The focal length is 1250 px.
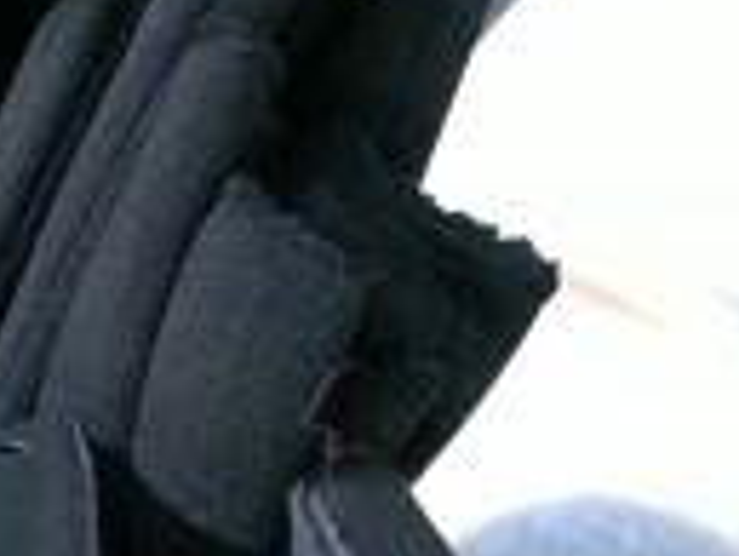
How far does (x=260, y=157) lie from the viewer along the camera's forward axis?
0.329ft

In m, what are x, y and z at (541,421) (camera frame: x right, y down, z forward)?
(0.043, 0.039, 0.349)

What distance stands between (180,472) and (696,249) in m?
0.29

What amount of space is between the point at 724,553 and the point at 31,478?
0.759 feet

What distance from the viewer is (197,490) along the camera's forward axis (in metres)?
0.09

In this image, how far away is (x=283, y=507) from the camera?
92 millimetres

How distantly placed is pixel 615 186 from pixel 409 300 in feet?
0.99

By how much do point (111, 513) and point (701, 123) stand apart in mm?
327

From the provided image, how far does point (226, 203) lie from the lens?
0.310ft

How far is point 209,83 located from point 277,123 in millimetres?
11

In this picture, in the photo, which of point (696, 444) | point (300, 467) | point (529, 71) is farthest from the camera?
point (529, 71)

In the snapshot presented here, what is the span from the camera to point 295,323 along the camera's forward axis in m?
0.09

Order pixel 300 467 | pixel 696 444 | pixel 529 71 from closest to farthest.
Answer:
pixel 300 467, pixel 696 444, pixel 529 71

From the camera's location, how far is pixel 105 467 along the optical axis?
0.09m

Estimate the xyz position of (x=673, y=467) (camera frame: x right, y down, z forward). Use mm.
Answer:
(69, 46, 317)

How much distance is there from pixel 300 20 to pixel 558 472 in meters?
0.24

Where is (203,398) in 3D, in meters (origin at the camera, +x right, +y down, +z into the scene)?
(-0.012, 0.009, 0.092)

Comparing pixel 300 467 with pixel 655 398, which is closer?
pixel 300 467

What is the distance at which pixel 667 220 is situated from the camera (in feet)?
1.24

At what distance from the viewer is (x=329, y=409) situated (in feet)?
0.32

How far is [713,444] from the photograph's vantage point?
11.62 inches
